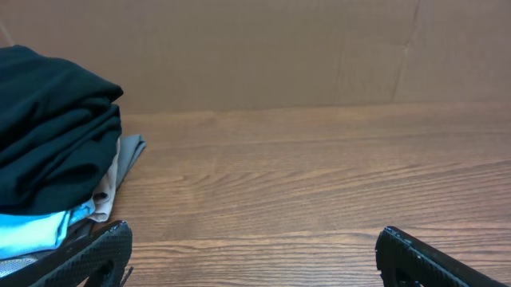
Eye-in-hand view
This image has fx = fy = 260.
Looking at this frame, how far are the fingertips from the black T-shirt at (48, 136)?
Answer: The black T-shirt at (48, 136) sits 11.7 inches from the gripper's fingertips.
